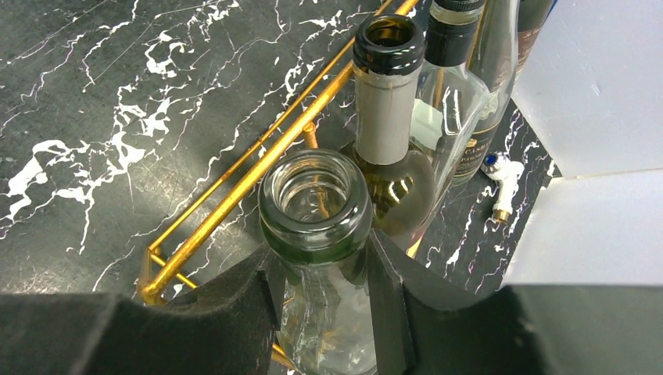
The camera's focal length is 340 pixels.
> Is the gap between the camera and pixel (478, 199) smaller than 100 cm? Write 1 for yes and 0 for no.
1
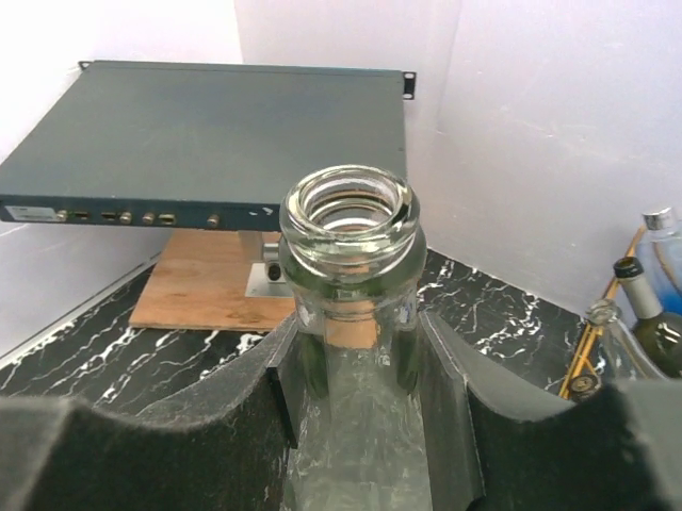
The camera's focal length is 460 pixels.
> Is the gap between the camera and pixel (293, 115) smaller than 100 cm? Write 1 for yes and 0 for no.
1
